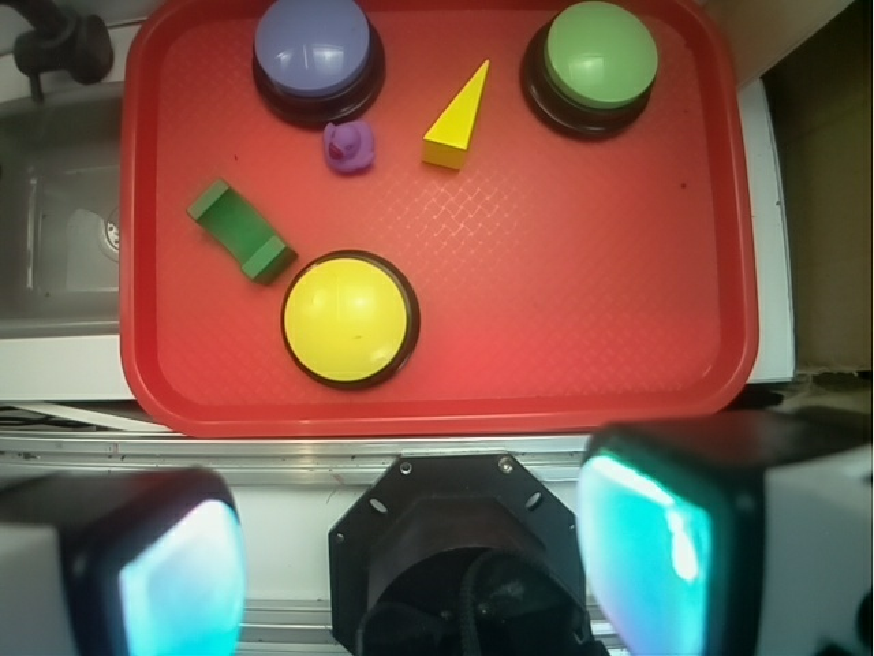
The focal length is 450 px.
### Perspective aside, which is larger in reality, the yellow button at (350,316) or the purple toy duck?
yellow button

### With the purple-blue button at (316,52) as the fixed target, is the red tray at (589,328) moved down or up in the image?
up

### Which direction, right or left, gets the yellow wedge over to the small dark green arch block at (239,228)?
left

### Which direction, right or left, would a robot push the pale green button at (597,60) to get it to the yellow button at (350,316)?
left

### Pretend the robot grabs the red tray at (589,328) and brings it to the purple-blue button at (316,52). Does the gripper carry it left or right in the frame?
left

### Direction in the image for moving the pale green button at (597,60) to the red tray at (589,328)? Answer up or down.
down

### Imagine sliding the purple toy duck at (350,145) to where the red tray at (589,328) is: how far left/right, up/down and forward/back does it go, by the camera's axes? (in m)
right: 0.150, down: 0.109, forward: 0.020

